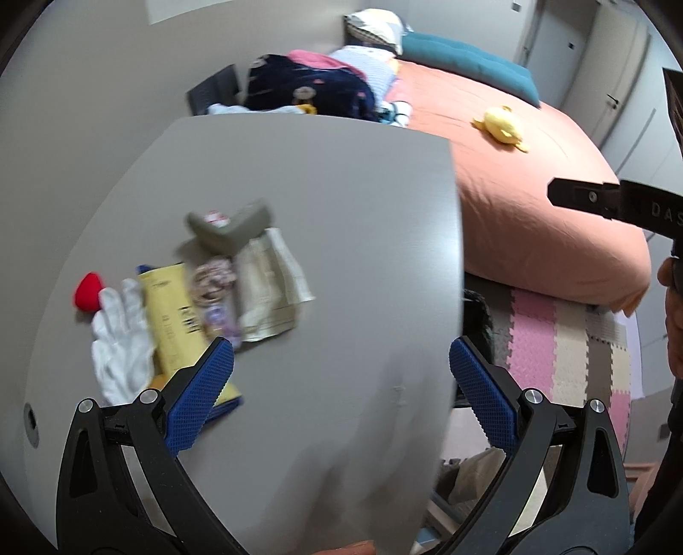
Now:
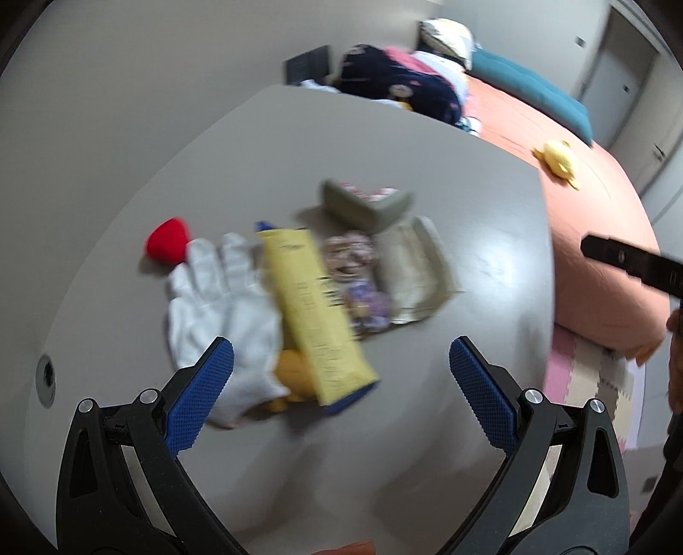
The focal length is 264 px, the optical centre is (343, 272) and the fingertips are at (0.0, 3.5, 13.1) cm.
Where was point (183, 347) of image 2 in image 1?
[104, 379]
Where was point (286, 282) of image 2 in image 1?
[155, 316]
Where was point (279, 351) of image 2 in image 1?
[152, 376]
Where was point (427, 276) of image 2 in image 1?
[272, 291]
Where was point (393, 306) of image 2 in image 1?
[241, 325]
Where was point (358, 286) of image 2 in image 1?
[214, 310]
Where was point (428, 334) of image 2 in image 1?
[291, 346]
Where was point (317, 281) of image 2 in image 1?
[179, 312]
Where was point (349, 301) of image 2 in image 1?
[206, 325]
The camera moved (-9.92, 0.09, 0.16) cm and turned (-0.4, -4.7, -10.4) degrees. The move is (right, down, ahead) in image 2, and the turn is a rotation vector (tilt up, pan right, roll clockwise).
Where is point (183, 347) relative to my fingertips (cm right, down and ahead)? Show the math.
Match in image 1: (104, 379)
Lens distortion: too large to triangulate
Depth ≈ 16.6 cm
Right of the camera ≈ -12.0 cm
Down from the camera ≈ 5.6 cm
From the fingertips = (right, down, depth) − fingertips = (-12.0, 5.6, 16.6) − (0.0, 3.5, 13.1) = (-12.0, 2.1, 3.5) cm
Is that point where the fingertips would close? no
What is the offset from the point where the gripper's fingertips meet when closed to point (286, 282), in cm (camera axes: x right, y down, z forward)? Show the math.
Match in image 1: (155, 316)
Lens distortion: too large to triangulate
Depth ≈ 18.1 cm
Right of the camera = (x − centre x) × depth / focal length = (286 − 343) × 18.1 / 264 = -3.9 cm
Down from the camera = (y − centre y) × depth / focal length = (282 − 272) × 18.1 / 264 = 0.7 cm
From the fingertips = (right, down, depth) − fingertips = (-3.9, 0.7, 18.1) − (0.0, 3.5, 13.1) = (-3.9, -2.8, 5.0) cm
Is that point where the fingertips would close? no
